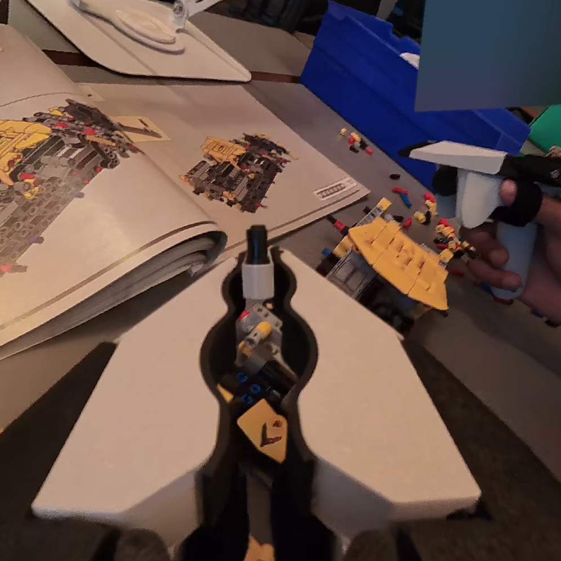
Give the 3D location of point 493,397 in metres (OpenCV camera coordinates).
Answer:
(0.155, 0.086, 0.333)

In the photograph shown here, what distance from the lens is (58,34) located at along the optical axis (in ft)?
1.31

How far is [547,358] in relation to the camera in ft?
1.38

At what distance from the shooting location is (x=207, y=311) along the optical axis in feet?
0.34

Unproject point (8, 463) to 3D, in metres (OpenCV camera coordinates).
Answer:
(-0.042, 0.028, 0.067)

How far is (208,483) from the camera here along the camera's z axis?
0.07 m

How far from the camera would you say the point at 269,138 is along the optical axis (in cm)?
45.8

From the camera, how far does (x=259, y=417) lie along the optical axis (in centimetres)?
18.3

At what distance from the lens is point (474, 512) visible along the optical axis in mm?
64

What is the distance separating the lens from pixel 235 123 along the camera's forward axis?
44.6 centimetres

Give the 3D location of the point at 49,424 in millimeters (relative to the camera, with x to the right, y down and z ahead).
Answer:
(-39, 24, 74)

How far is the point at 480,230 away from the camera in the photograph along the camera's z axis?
1.314ft
